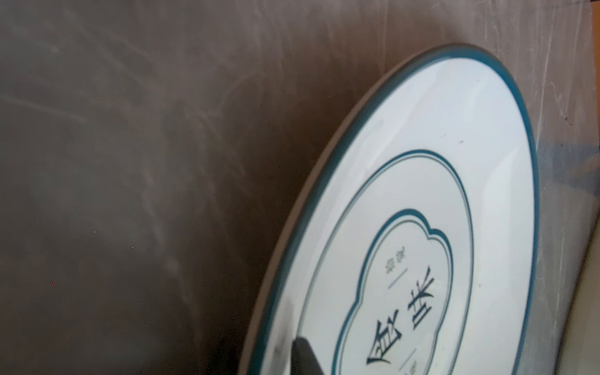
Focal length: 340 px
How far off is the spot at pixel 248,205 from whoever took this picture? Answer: Roughly 0.097 m
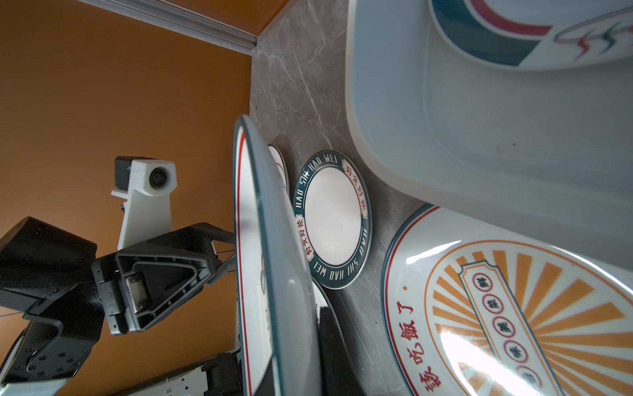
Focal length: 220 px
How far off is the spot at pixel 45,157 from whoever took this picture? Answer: Roughly 0.504 m
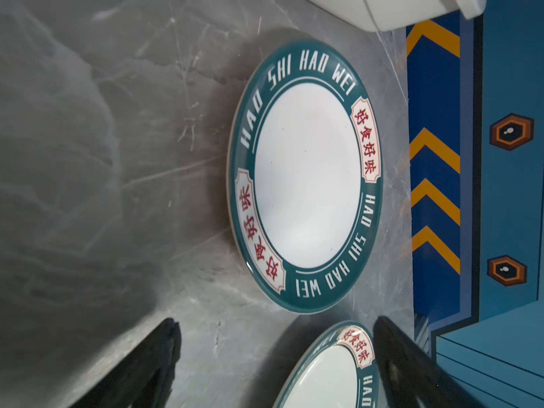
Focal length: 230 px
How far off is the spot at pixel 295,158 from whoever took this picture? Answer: Roughly 0.168 m
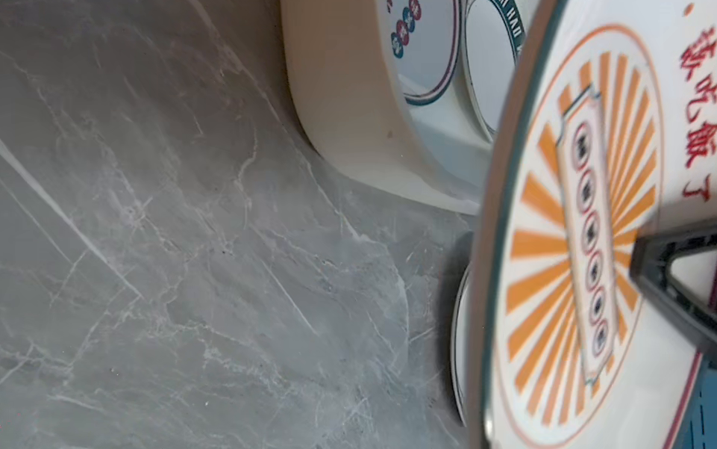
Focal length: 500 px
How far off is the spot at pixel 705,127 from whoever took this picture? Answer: Roughly 0.208 m
